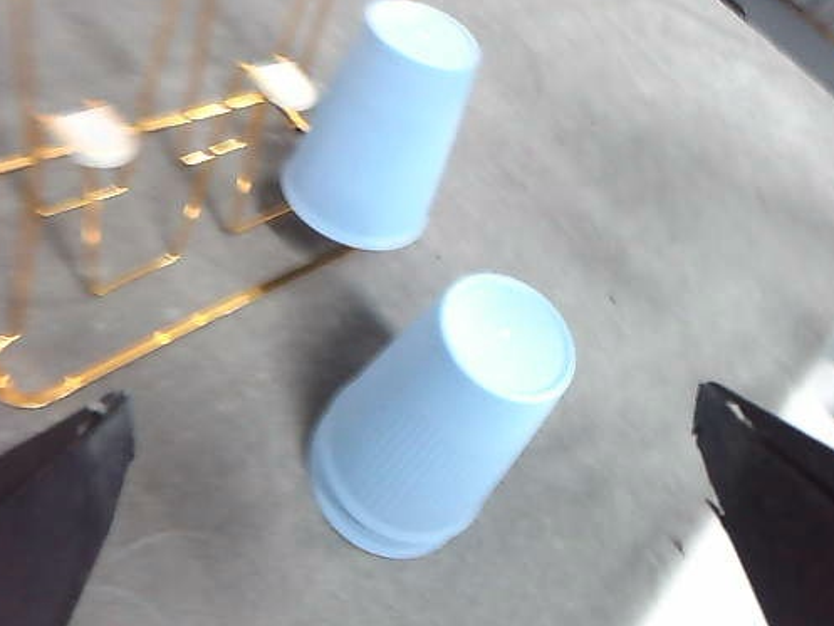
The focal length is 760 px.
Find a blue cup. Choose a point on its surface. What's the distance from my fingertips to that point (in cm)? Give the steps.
Where the fingertips would meet: pixel (421, 410), depth ~ 12.3 cm
Blue cup: pixel (420, 437), depth ~ 29.1 cm
Forward = object depth - fingertip depth = 29.1 - 12.3 = 16.8 cm
Right of the fingertips ~ 0.1 cm
Down from the fingertips ~ 5.1 cm
Straight-line distance = sqrt(forward**2 + right**2 + down**2) = sqrt(16.8**2 + 0.1**2 + 5.1**2) = 17.6 cm
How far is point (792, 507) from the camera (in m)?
0.094
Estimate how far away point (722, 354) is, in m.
0.523
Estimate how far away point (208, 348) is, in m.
0.378
